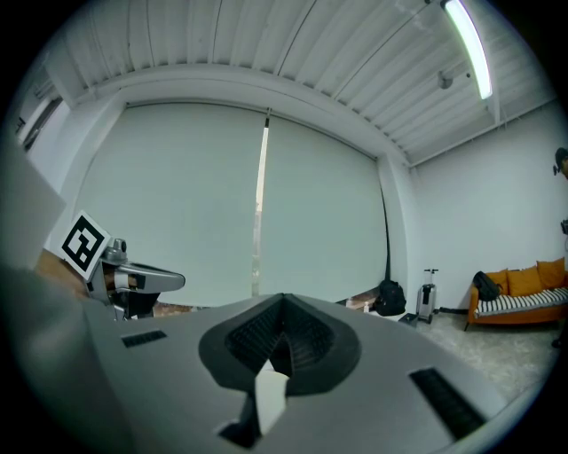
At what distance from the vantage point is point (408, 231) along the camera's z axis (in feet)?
4.693

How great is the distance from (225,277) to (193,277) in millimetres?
206

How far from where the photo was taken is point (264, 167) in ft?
3.359

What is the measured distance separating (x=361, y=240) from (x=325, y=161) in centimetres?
94.0

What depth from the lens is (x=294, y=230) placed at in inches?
40.18

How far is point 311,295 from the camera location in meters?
0.980

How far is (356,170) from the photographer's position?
1513 mm

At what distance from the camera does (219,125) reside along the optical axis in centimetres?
94.1

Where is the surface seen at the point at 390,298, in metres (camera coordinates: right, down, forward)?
(1.206, 0.821, 1.197)

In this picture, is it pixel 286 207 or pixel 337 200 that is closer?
pixel 286 207

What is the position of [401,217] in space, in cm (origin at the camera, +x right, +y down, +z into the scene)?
(152.9, -13.1, 144.6)

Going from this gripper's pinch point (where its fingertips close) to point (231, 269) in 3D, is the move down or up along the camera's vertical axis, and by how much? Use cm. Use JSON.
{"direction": "down", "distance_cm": 21.9}

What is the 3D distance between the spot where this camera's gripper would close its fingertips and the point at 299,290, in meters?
0.949

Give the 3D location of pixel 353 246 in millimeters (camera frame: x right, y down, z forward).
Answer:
(686, 190, 1272)

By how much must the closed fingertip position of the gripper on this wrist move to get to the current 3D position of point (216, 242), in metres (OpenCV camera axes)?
(-0.451, 0.045, 0.698)

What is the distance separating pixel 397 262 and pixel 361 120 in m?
1.957

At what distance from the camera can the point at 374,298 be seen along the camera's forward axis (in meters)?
1.400

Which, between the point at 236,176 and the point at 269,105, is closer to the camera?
the point at 236,176

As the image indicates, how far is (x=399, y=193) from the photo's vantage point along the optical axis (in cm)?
150.6

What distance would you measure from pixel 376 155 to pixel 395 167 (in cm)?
35.1

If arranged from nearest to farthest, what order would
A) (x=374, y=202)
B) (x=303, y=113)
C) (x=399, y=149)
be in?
1. (x=303, y=113)
2. (x=374, y=202)
3. (x=399, y=149)

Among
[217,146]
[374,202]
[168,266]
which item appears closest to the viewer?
[168,266]

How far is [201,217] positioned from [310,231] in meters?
0.818

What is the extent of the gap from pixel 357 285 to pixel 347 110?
2.061 meters

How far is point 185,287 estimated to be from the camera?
68.1 centimetres

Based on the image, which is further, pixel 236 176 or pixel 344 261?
pixel 344 261

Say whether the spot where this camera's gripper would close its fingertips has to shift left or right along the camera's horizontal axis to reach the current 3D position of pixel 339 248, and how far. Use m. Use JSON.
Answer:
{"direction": "right", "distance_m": 0.499}
